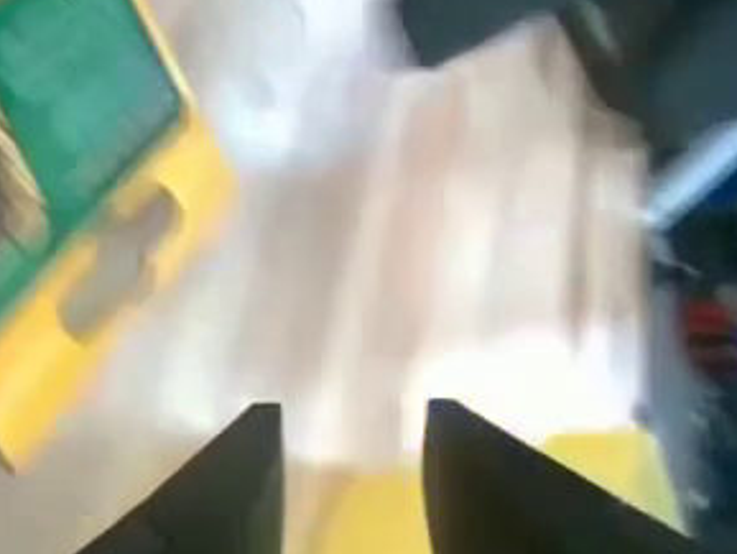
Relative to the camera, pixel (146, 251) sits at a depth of 14 cm.
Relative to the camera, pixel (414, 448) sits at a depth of 24 cm.
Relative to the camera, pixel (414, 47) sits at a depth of 13 cm.
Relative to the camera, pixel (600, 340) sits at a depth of 47 cm.
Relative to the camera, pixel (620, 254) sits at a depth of 55 cm.
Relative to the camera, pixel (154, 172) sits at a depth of 14 cm.
